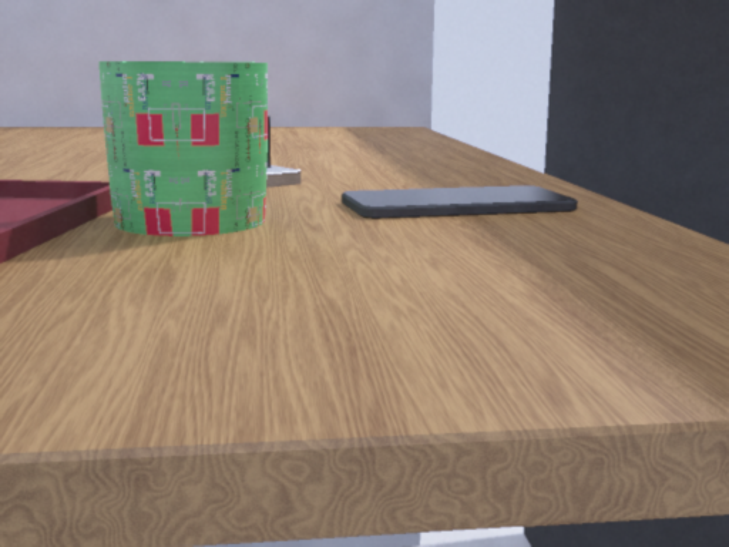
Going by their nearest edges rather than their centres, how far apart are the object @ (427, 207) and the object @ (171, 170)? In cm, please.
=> 6.1
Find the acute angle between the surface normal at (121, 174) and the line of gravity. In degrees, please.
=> 87
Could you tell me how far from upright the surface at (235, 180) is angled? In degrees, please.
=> 3
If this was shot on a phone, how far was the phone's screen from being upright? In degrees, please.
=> 14
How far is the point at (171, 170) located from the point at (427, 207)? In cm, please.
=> 16.9
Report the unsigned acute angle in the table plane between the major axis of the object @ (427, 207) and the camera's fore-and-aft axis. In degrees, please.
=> 76
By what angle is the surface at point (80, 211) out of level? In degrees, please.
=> 89
